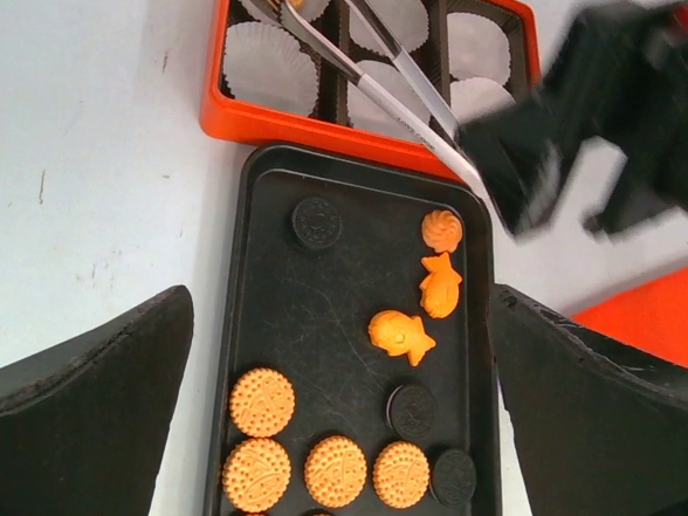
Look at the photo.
Q1. What's the orange cookie at (260, 405)'s width? A rough figure will do.
A1. It's about 5 cm across.

Q2. Estimate how far the orange box at (236, 121) lies from the orange cookie at (260, 405) in the physical scene. A rough figure will do.
A2. I get 21 cm.

Q3. Which would the camera see as farther away: the dark cookie at (315, 220) or the orange cookie at (260, 405)?
A3. The dark cookie.

